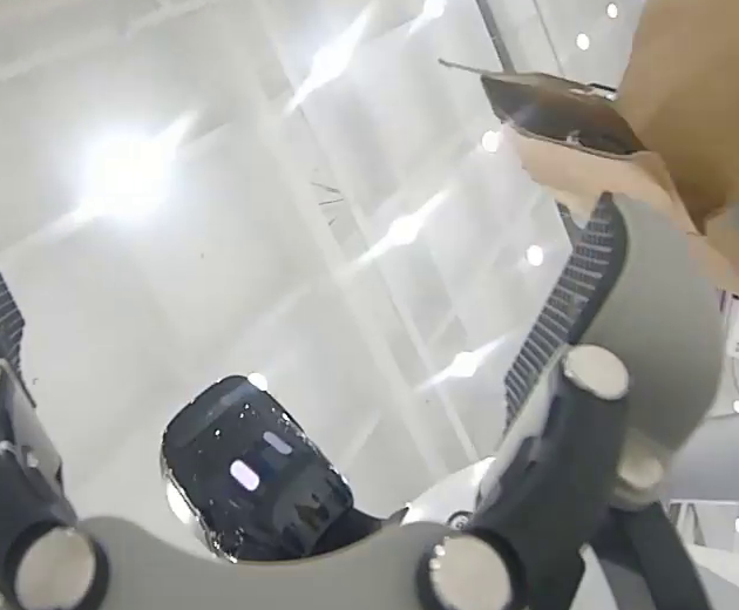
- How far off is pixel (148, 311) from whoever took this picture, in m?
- About 3.90 m.
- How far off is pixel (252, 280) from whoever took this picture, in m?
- About 4.35 m.
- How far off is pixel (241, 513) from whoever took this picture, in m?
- About 0.61 m.
